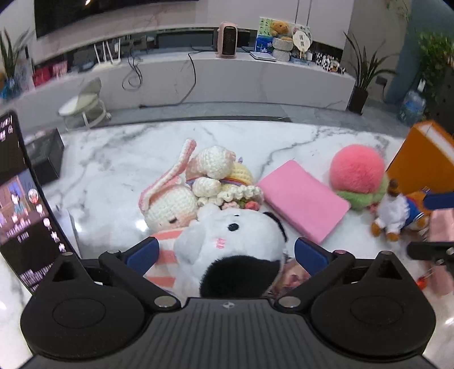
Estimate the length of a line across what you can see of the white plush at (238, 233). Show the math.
Real size ≈ 7.1 cm
Endpoints: (174, 252), (277, 223)
Size in the image = √((277 − 174)² + (252 − 223)²) = 107 px
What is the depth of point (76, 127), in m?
1.000
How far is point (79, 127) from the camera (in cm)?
100.2
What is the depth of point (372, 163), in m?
0.229
